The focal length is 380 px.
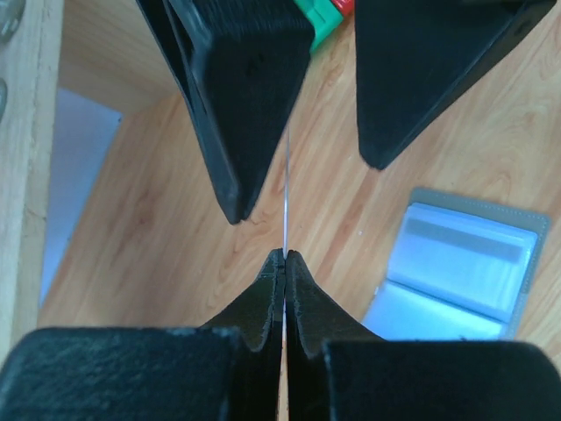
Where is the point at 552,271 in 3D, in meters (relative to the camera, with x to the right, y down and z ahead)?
(0.193, 0.043, 0.261)

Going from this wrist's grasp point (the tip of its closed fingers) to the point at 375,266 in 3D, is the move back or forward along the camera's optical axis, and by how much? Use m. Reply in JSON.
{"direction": "forward", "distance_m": 0.186}

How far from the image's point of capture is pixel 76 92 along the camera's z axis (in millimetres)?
528

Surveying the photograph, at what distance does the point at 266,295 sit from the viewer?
9.8 centimetres

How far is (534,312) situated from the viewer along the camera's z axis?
0.263 m

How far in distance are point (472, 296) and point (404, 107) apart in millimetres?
198

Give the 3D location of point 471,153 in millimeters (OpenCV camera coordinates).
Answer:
(156, -46, 306)

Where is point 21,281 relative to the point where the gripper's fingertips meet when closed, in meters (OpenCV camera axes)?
(-0.174, 0.029, 0.104)

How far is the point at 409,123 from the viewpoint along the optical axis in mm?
136

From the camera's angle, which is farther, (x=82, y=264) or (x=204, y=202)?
(x=82, y=264)

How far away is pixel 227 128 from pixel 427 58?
67 millimetres

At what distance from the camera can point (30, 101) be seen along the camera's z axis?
291 mm

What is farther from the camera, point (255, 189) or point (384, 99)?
point (384, 99)

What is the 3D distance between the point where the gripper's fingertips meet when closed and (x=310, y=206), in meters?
0.238

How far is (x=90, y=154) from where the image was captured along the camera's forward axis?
24.19 inches

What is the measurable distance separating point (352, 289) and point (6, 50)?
37.3cm

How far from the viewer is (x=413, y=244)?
306 millimetres

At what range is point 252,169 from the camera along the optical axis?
11.1cm

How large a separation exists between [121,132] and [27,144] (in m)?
0.341

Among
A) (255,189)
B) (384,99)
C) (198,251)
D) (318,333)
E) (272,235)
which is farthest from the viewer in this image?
(198,251)

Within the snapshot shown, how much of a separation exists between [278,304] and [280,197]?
31.6 centimetres

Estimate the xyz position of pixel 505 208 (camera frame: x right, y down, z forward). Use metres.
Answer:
(0.170, -0.002, 0.280)

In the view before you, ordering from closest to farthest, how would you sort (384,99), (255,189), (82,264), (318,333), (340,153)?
(318,333) → (255,189) → (384,99) → (340,153) → (82,264)

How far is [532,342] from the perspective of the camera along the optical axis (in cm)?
26.0

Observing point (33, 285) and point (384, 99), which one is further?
point (33, 285)

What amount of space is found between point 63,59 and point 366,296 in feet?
1.454

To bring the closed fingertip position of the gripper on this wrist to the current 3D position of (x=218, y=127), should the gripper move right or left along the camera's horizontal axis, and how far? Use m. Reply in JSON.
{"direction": "left", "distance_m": 0.019}
